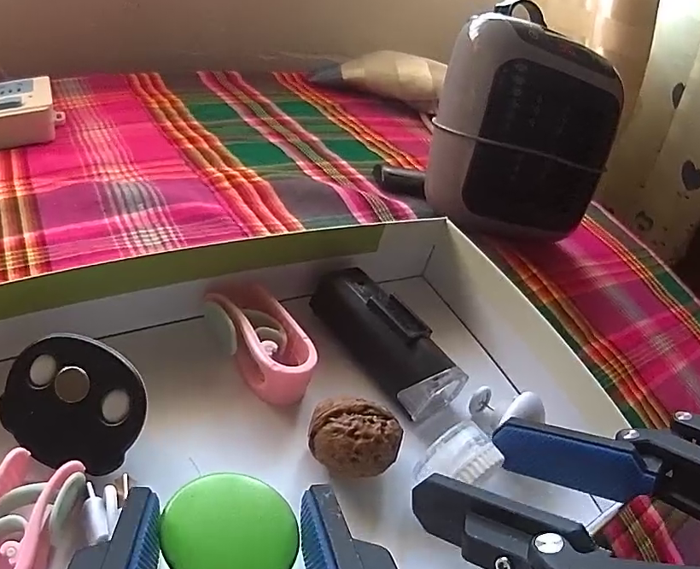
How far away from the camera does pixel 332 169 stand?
0.343 m

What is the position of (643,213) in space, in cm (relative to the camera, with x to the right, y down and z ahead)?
(53.7, -14.5, 84.6)

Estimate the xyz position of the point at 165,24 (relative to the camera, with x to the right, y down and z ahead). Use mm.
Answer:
(-164, -264, 454)

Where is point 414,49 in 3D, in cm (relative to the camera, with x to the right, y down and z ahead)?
(8.9, -28.3, 59.2)

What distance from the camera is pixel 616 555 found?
0.171 m

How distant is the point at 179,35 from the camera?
46.8 cm

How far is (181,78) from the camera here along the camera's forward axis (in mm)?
433

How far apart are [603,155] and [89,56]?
0.444 m

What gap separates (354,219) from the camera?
296 millimetres

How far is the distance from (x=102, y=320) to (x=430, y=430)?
128mm

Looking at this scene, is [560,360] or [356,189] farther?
[356,189]

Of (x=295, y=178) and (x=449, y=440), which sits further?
(x=295, y=178)

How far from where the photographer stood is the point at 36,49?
1.313 feet

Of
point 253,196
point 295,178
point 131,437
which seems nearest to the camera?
point 131,437

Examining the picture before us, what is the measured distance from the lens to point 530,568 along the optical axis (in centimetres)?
10.2

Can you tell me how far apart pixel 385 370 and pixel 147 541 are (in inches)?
4.64

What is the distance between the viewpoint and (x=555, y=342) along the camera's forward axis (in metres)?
0.201

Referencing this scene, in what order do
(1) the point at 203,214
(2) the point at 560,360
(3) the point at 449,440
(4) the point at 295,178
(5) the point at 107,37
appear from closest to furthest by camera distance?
(3) the point at 449,440 < (2) the point at 560,360 < (1) the point at 203,214 < (4) the point at 295,178 < (5) the point at 107,37

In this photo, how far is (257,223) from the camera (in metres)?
0.267

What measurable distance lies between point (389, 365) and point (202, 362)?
6.8cm

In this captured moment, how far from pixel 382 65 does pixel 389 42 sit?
0.122 meters

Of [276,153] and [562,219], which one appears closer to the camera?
[562,219]

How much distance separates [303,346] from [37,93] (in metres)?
0.270
